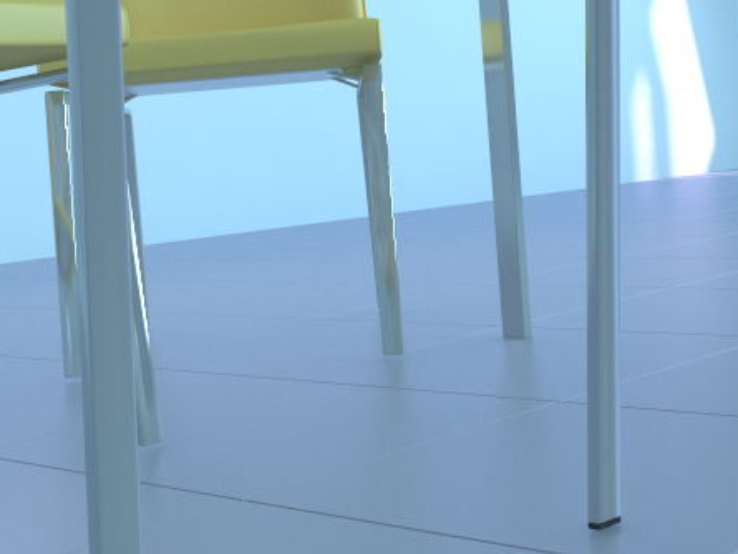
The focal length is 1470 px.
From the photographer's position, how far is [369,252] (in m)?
3.20

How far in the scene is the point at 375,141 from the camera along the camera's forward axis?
5.38 ft

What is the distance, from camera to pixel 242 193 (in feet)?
14.2

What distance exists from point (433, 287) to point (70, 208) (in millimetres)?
858

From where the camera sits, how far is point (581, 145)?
5.47 m

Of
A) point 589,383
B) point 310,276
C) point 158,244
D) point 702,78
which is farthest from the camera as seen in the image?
point 702,78

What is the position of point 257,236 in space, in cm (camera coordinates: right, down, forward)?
(-31, -11, 410)

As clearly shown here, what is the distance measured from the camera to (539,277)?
2406 millimetres

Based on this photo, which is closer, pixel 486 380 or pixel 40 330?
pixel 486 380

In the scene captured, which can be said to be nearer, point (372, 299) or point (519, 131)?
point (372, 299)

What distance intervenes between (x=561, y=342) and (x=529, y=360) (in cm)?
12

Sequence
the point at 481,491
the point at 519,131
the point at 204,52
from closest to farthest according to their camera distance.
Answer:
the point at 481,491
the point at 204,52
the point at 519,131

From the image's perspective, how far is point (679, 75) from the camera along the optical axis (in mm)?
5944

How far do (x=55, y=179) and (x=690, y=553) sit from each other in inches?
39.3

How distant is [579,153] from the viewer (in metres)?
5.47

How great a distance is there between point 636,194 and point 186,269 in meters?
2.07

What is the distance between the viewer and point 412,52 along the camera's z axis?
4837 millimetres

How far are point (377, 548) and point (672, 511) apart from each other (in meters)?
0.19

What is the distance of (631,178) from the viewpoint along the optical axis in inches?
224

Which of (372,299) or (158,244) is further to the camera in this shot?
(158,244)

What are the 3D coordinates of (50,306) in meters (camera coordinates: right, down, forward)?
(-0.56, 0.05, 2.54)

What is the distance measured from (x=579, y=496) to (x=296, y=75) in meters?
0.92

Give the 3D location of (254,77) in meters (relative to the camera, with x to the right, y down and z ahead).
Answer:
(-0.14, -0.24, 1.76)
